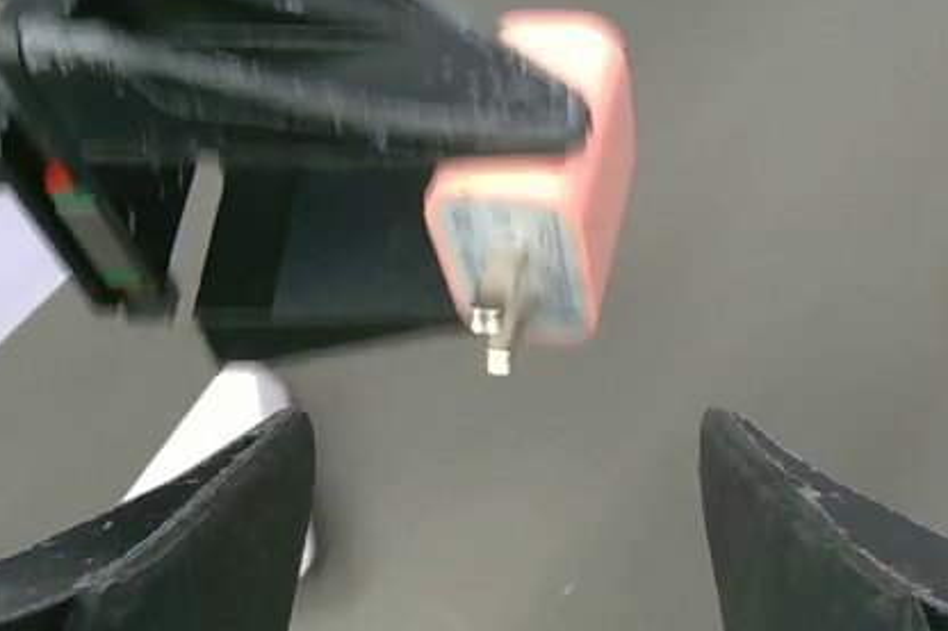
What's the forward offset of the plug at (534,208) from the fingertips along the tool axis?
About 2.2 centimeters.

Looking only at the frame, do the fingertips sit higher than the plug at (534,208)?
No.

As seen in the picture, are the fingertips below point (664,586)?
No.

